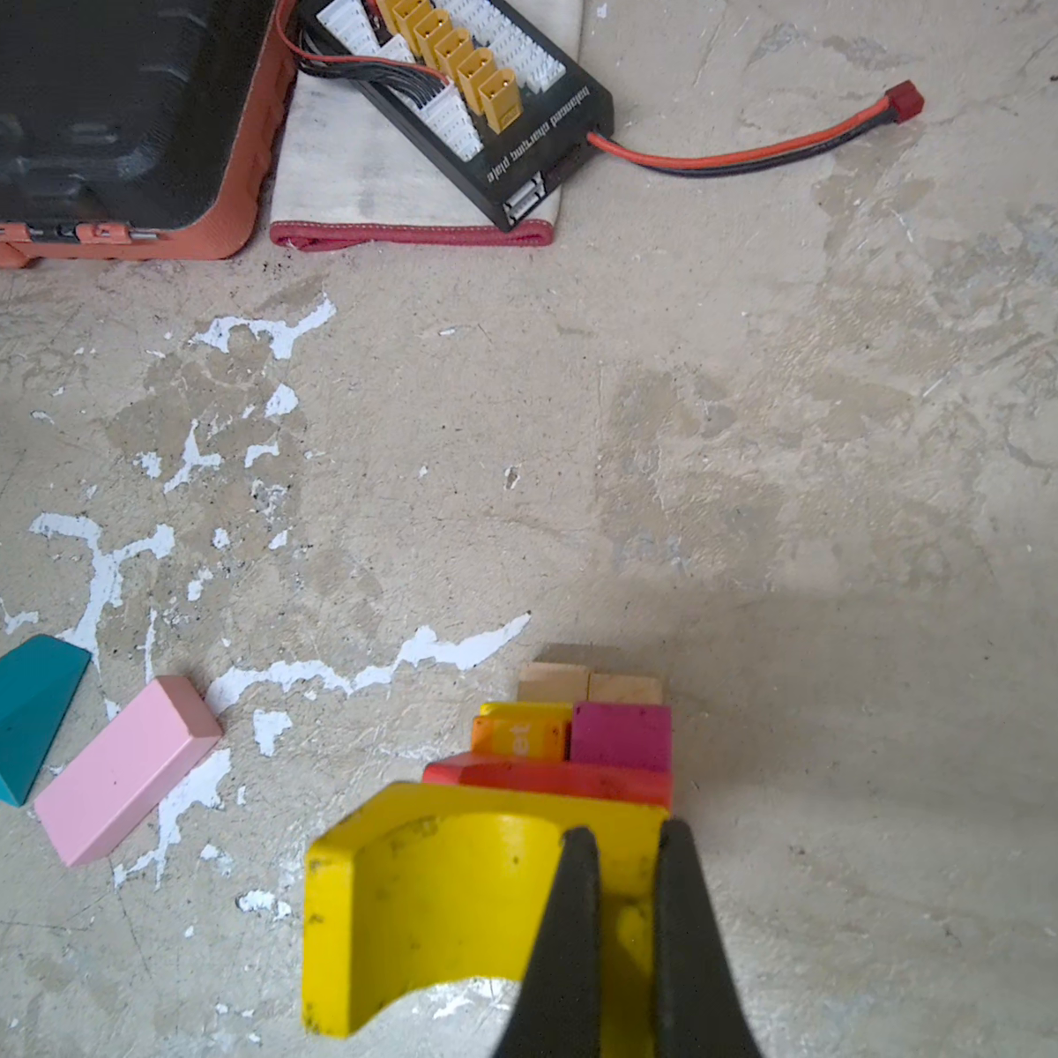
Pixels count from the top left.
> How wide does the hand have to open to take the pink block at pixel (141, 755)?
About 32 millimeters.
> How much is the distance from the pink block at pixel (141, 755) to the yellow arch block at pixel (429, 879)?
About 192 millimeters.
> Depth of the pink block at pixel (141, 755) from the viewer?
About 216 millimeters.
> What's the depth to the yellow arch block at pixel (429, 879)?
About 91 millimeters.
